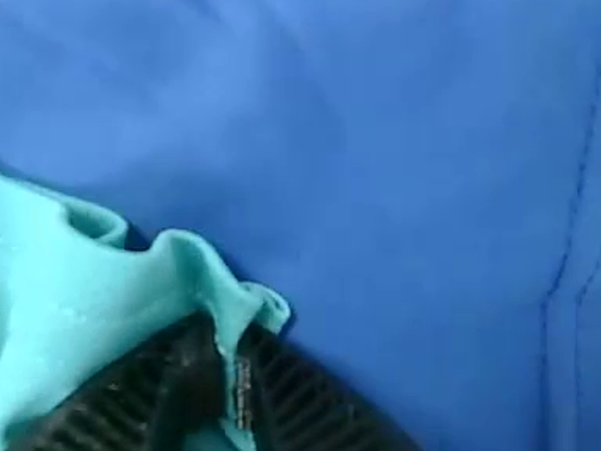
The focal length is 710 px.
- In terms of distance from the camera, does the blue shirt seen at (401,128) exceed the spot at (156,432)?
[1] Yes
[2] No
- [1] Yes
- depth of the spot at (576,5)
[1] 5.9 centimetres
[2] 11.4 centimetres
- [2] 11.4 centimetres
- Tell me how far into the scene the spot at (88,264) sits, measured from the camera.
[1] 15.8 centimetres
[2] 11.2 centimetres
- [2] 11.2 centimetres
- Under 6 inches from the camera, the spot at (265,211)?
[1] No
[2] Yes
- [2] Yes
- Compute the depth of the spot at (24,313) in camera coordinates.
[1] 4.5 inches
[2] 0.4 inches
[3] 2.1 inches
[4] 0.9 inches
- [1] 4.5 inches
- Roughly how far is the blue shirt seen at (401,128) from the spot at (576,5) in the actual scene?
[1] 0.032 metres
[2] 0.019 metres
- [1] 0.032 metres
